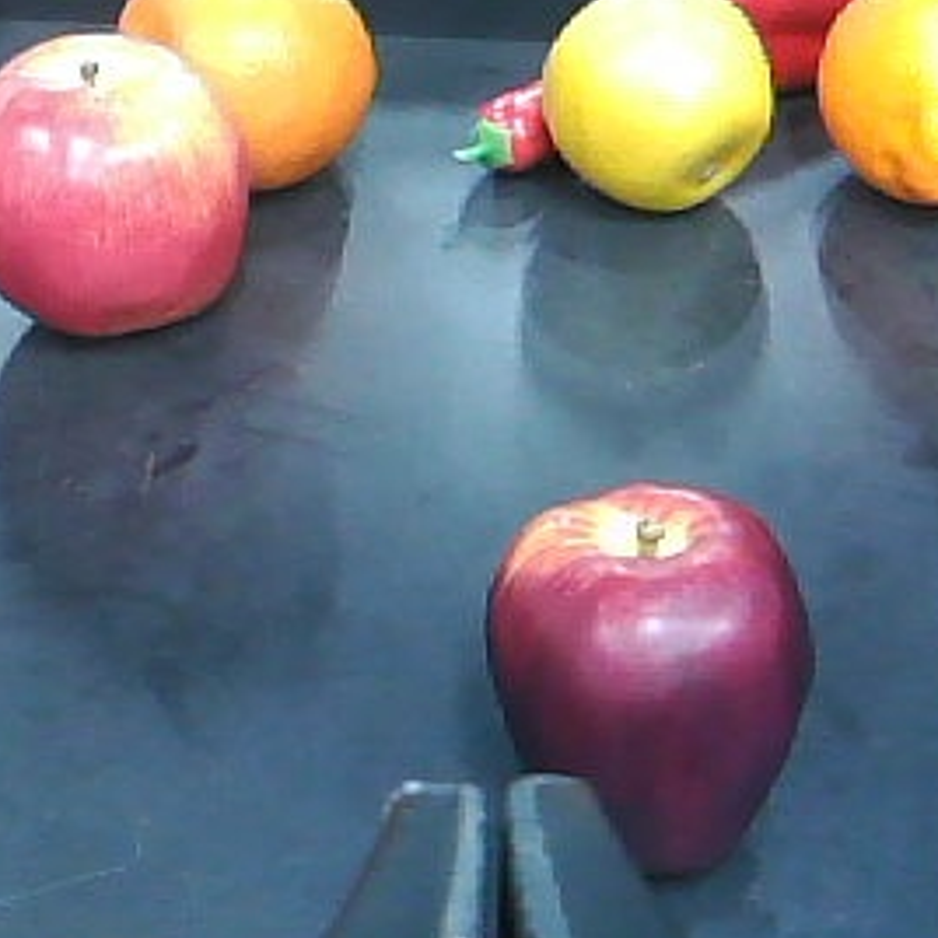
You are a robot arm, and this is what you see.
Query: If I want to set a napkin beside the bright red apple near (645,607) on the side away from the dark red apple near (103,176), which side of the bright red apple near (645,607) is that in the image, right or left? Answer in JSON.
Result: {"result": "right"}
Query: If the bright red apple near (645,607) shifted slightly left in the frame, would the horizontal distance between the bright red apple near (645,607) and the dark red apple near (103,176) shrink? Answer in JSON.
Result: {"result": "yes"}
